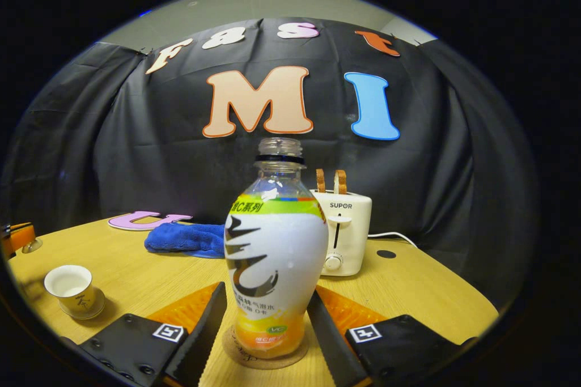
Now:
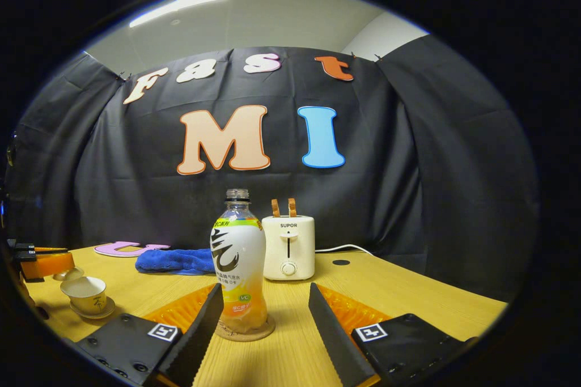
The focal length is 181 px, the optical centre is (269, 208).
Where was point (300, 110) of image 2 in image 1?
[347, 75]
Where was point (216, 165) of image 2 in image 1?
[249, 127]
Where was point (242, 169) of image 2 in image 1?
[279, 132]
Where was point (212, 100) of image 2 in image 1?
[244, 62]
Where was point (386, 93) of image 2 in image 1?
[436, 76]
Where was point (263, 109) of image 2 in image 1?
[303, 70]
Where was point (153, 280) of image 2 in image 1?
[163, 262]
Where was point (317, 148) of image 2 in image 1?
[368, 116]
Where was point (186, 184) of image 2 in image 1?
[212, 148]
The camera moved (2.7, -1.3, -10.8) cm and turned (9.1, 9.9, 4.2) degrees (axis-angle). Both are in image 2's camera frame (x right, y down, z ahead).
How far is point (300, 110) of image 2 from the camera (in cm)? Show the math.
Match in image 1: (347, 75)
Lens distortion: too large to triangulate
Depth ≈ 67.4 cm
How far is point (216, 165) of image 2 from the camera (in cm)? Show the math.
Match in image 1: (249, 127)
Lens distortion: too large to triangulate
Depth ≈ 68.9 cm
